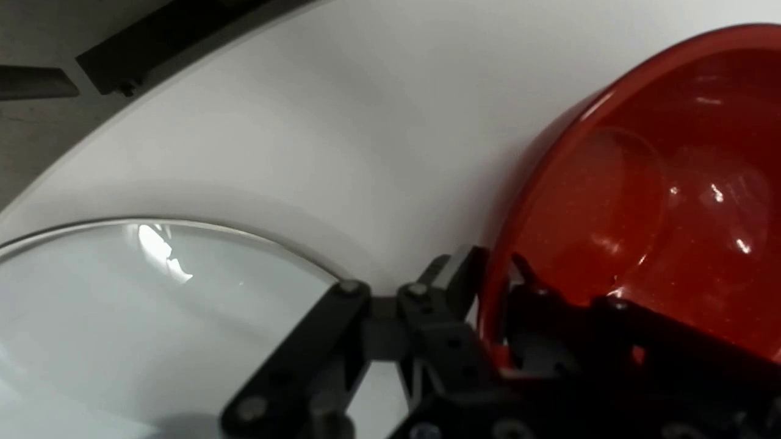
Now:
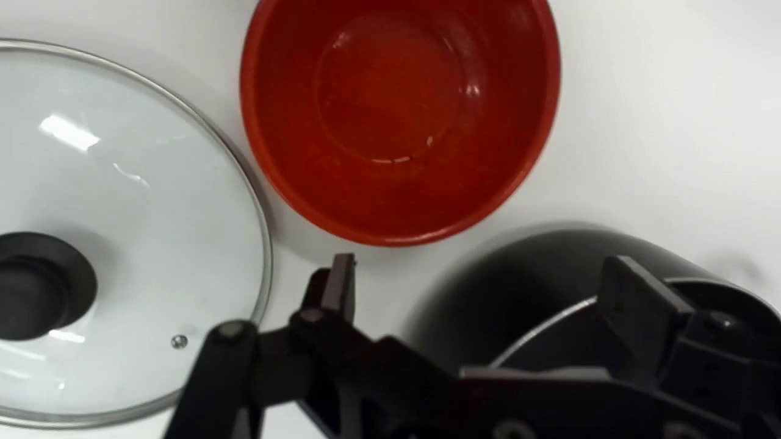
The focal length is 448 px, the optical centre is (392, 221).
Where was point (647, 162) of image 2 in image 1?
out of view
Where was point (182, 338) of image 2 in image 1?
out of view
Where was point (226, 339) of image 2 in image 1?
on the gripper
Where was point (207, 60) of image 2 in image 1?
[339, 217]
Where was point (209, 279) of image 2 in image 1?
out of view
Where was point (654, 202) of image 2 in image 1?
out of view
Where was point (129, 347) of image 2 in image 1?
out of view
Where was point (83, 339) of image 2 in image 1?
out of view
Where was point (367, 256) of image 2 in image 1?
hidden
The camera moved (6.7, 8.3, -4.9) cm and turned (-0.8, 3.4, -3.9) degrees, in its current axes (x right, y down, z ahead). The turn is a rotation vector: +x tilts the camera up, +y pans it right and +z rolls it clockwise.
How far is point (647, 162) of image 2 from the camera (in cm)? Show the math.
In image 1: out of view, so can't triangulate
Estimated depth ≈ 33.0 cm
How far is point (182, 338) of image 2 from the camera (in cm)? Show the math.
In image 1: out of view, so can't triangulate
Estimated depth ≈ 30.2 cm
